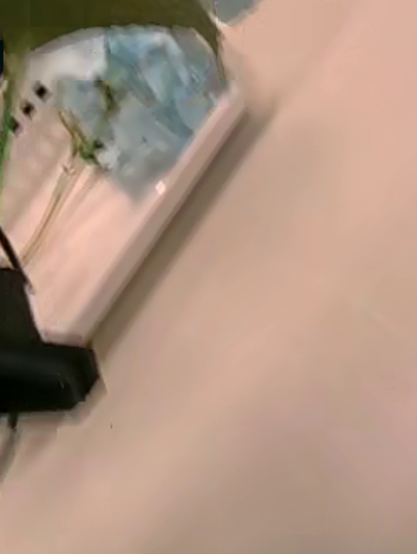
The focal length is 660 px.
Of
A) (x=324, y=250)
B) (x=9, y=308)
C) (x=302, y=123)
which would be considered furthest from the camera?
(x=302, y=123)

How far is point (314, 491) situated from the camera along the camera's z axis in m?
0.41

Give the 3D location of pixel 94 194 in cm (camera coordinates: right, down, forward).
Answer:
(-12.0, -8.7, 68.3)

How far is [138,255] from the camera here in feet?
1.86

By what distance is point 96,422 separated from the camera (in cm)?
54.7

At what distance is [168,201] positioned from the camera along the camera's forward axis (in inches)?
22.17

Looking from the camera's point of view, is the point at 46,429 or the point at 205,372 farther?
the point at 46,429

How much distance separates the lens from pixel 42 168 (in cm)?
75.9

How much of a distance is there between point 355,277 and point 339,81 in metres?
0.19

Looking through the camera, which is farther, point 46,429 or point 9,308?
point 46,429

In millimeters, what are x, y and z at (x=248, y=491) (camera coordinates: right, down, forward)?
(25, 136, 434)

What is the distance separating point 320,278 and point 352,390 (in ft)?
0.28

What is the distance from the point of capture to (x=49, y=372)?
0.805 feet

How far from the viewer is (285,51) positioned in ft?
2.00

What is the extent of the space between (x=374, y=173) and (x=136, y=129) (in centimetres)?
24.3

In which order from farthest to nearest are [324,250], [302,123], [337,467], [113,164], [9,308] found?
[113,164]
[302,123]
[324,250]
[337,467]
[9,308]

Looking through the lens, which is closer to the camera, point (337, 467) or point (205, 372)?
point (337, 467)

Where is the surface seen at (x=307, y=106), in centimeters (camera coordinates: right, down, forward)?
(8.4, -14.7, 55.6)

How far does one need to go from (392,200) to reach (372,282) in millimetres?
63

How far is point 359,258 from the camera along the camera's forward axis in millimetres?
459

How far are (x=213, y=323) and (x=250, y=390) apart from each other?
0.225 feet

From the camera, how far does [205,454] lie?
46.8 cm

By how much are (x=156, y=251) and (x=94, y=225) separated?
0.10 m
